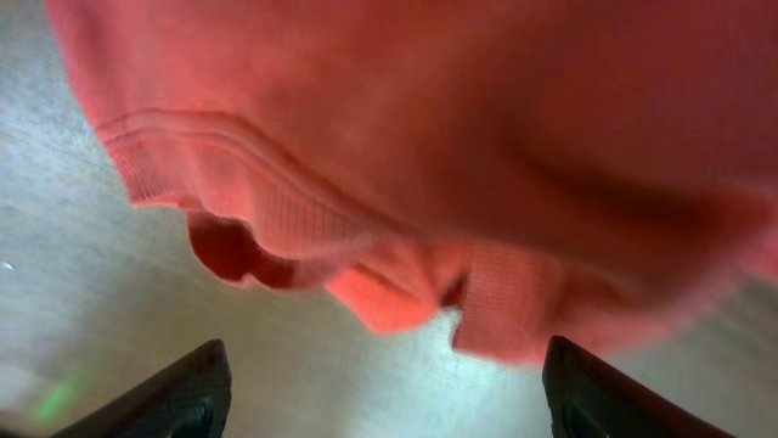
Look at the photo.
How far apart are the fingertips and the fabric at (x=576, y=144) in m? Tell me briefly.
Around 0.069 metres to the fabric.
